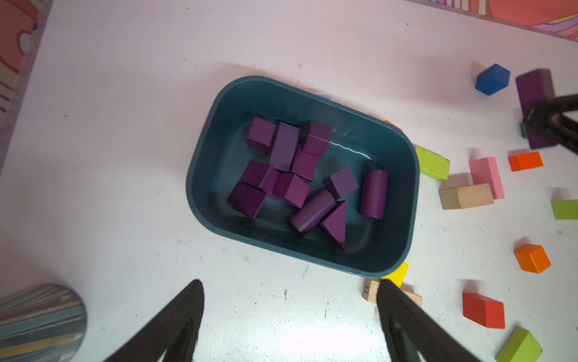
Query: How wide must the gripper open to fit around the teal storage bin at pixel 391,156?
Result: 16.4 centimetres
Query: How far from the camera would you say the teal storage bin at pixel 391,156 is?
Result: 26.7 centimetres
